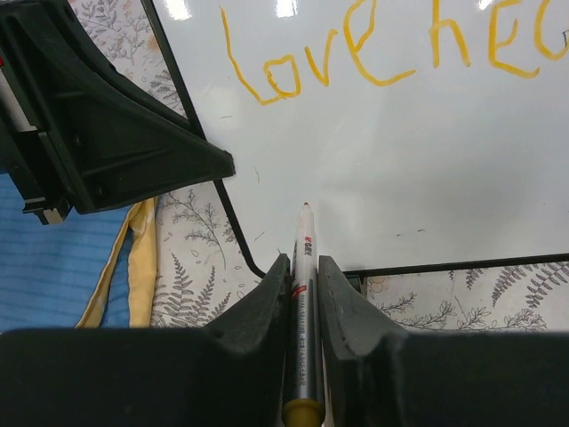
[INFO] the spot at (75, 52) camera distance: 0.20 m
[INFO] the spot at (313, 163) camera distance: 0.22 m
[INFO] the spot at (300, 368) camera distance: 0.09 m
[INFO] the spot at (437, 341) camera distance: 0.03 m
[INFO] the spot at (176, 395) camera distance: 0.03 m
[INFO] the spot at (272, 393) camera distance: 0.07 m
